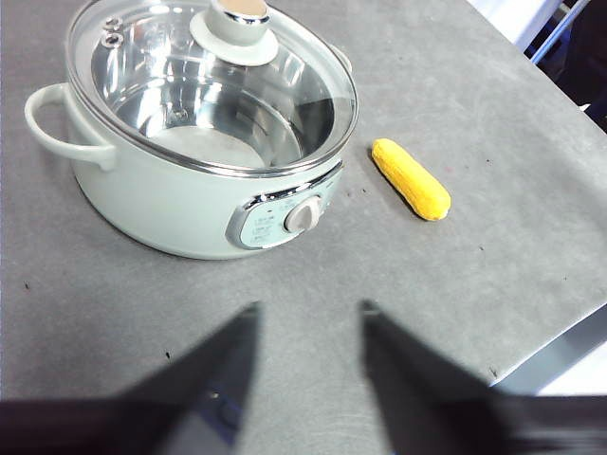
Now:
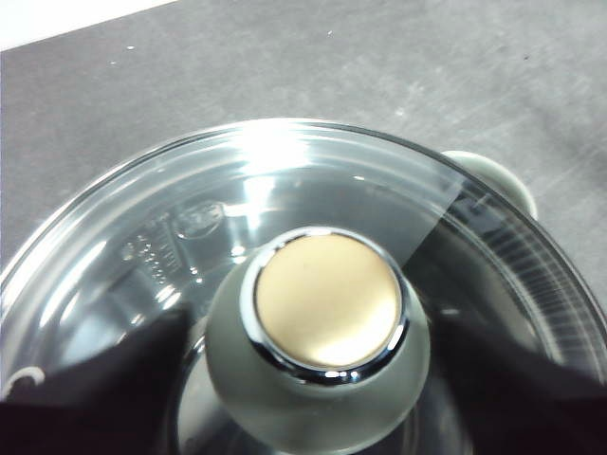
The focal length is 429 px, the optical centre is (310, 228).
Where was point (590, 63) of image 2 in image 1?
[439, 73]
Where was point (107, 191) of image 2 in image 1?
out of view
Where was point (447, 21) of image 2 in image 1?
[357, 24]
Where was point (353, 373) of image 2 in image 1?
[247, 22]
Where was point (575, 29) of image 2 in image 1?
[437, 54]
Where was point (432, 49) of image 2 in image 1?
[342, 35]
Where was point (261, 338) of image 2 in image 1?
[218, 6]
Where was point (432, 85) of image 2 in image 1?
[337, 53]
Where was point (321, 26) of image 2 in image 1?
out of view
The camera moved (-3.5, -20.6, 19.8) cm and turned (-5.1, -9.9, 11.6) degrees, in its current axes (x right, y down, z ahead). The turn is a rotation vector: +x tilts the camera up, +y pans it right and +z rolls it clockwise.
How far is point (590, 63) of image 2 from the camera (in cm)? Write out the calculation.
In image 1: (439, 73)
Lens distortion: small
With the camera's turn undone = (439, 73) rotated by (5.1, 9.9, -11.6) degrees = (489, -17)
Disparity in x = 489 - 590 = -101 px
Pixels from centre = 489 - 310 = 179 px
Depth = (focal length * move right - pixels from centre * move ahead) / disparity = (429 * (-3.5) - 179 * 19.8) / (-101) = (-1501.5 - 3544.2) / (-101) = -5045.7 / (-101) = 50.0 cm
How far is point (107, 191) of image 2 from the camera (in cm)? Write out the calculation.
In image 1: out of view, so can't triangulate
Depth by eye ~ 19.8 cm
